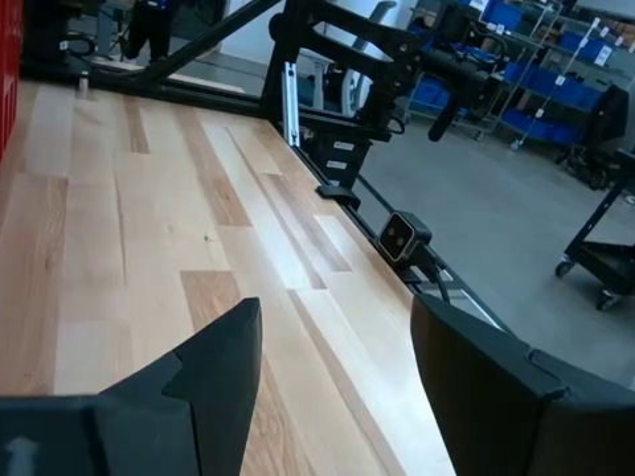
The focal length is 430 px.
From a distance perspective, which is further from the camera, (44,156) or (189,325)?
(44,156)

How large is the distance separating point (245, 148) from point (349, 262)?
278 millimetres

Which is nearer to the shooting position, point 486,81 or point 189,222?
point 189,222

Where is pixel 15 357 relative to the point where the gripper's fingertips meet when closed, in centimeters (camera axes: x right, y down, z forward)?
(-18.8, 5.2, 13.9)

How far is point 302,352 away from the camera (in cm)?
33.5

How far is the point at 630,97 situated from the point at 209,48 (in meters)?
4.874

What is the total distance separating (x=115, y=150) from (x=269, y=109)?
36.3 centimetres

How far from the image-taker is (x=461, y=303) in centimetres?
44.9

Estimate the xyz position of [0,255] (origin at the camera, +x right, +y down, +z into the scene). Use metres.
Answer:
(-0.237, 0.013, 0.308)

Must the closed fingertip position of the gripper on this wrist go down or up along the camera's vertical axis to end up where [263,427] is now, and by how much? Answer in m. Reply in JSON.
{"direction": "down", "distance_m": 0.101}

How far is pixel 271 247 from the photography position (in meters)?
0.442

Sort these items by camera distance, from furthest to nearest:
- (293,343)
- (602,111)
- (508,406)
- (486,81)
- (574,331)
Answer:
1. (602,111)
2. (574,331)
3. (486,81)
4. (293,343)
5. (508,406)

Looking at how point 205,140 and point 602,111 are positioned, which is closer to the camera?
point 205,140

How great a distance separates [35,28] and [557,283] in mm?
2797

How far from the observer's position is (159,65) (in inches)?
27.23

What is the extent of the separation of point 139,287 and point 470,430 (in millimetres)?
305

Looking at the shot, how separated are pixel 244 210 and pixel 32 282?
23.2 cm

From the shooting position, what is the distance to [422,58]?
2.785 feet

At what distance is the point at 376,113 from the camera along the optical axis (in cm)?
91.9

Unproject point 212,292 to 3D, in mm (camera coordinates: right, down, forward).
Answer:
(-88, 46, 354)

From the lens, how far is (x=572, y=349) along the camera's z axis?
204.5 cm

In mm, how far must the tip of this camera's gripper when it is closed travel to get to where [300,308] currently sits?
271

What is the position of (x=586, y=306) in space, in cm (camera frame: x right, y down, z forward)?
(153.6, 39.0, 248.1)

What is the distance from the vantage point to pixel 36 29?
0.588 meters

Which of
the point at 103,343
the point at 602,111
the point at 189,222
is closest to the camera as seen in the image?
the point at 103,343

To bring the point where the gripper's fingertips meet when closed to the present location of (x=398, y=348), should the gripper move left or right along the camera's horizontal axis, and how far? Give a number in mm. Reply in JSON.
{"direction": "right", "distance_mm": 65}

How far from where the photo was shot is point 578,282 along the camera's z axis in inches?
107.62
